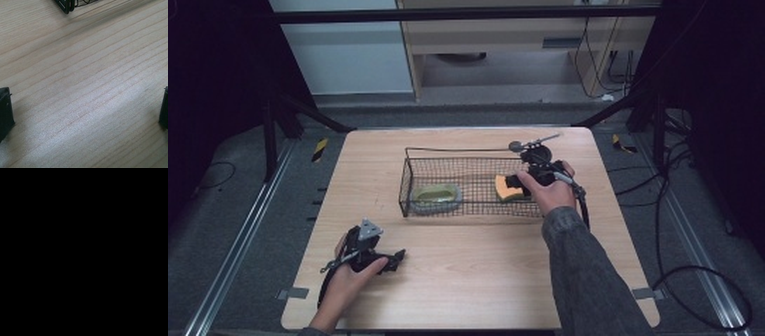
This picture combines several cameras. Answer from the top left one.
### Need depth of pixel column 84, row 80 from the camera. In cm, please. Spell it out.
Eleven centimetres

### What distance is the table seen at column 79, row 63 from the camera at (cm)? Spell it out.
Twelve centimetres

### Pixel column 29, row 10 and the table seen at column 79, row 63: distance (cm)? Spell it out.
Eight centimetres

